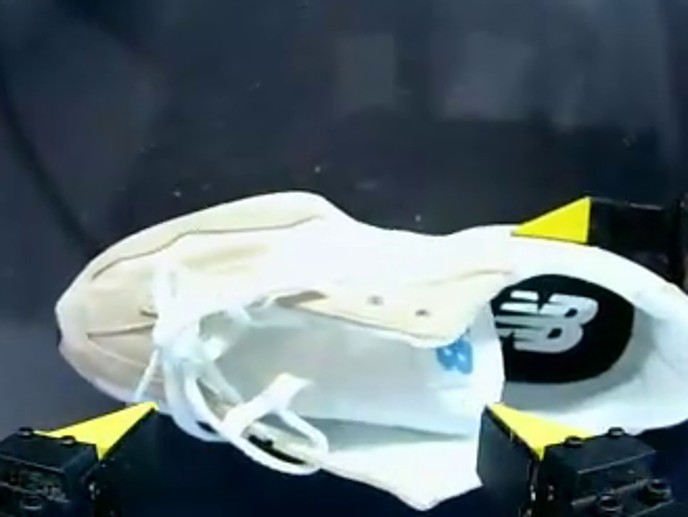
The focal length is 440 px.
Could you estimate how much farther the point at (632, 379) is from the camera than the point at (36, 469)? I need it in cm. Answer: 9.4 cm
Quick one: depth of the point at (594, 174)? I need it in cm. Answer: 22.2 cm
Say how far the point at (300, 120) is from the point at (103, 436). I need it in cm. Answer: 19.0 cm
